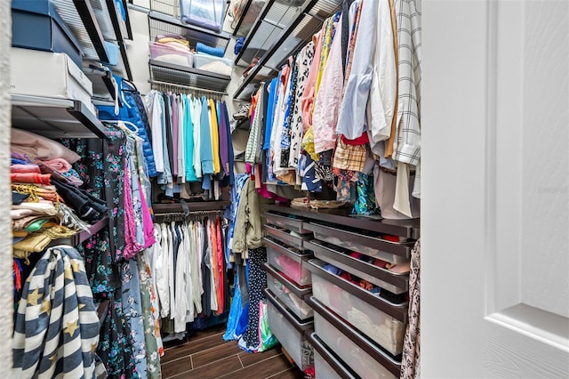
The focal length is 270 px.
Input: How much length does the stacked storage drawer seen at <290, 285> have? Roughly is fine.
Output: 1.0 meters.
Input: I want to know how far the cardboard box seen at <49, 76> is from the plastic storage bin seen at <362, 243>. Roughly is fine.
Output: 1.2 meters.
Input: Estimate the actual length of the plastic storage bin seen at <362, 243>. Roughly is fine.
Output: 0.5 meters.
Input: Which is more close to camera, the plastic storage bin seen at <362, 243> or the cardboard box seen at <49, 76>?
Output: The cardboard box.
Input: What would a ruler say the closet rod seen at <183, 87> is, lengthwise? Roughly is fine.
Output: 0.6 meters.
